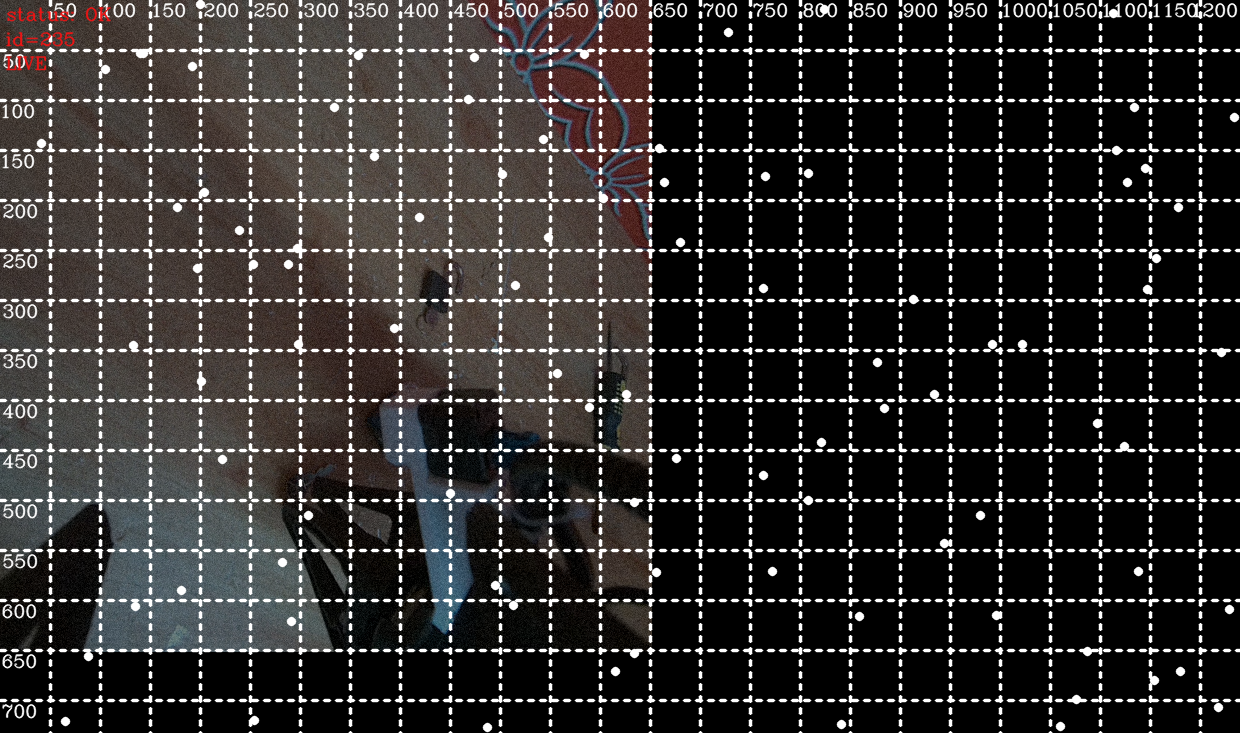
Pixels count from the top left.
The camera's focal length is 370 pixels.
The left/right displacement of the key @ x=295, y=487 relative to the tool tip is 1.0 centimetres right.
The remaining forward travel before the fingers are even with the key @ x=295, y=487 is 12.5 centimetres.
